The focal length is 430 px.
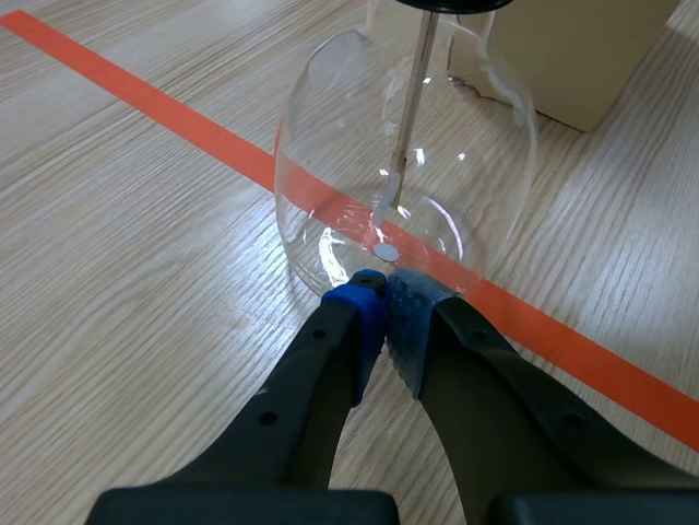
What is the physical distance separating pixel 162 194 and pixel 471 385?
18.4cm

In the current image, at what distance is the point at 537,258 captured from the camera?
0.204m

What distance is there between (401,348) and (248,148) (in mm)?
160

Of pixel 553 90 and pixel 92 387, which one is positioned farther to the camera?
pixel 553 90

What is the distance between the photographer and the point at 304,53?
0.936ft

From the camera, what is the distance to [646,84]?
11.34 inches

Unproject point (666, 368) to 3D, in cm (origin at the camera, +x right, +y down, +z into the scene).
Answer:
(13.0, 4.0, 17.6)

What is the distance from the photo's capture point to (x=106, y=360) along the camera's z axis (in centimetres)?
16.6

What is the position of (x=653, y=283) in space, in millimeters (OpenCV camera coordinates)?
(141, 6, 199)

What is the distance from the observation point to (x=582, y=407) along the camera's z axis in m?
0.070

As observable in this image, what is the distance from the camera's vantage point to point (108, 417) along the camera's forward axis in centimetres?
15.5

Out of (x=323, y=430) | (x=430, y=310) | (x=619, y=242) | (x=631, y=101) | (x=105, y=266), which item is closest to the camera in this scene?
(x=323, y=430)

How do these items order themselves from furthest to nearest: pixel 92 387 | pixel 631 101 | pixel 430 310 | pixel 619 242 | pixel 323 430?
pixel 631 101, pixel 619 242, pixel 92 387, pixel 430 310, pixel 323 430

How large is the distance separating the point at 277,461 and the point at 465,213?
171 millimetres

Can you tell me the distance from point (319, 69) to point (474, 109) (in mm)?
52

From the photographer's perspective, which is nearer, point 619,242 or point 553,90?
point 619,242

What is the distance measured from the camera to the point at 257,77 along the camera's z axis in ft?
0.881

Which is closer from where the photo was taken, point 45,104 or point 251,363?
point 251,363

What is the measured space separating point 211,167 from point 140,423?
12.9 centimetres

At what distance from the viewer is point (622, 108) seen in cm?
27.2

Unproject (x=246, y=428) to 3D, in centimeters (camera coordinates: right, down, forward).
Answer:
(-1.6, 2.4, 6.5)

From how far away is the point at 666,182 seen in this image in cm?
23.7

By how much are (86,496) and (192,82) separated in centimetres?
22.6
